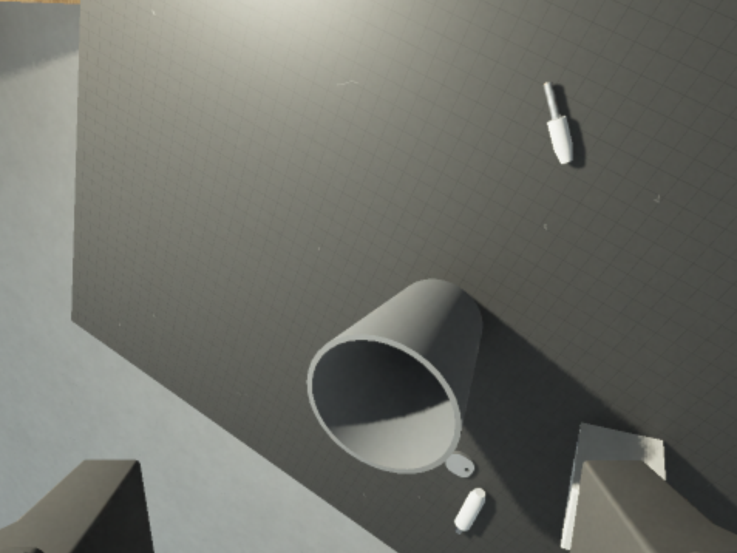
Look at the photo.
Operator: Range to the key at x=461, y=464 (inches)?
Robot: Roughly 14.9 in
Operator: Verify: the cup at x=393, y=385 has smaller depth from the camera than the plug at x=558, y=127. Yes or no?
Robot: No
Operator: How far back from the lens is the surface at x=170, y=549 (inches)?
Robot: Roughly 83.7 in
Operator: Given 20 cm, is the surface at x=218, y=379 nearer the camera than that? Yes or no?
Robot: No
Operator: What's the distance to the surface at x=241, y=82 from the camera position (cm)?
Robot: Roughly 33.5 cm
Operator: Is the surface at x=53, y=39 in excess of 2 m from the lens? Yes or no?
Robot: No
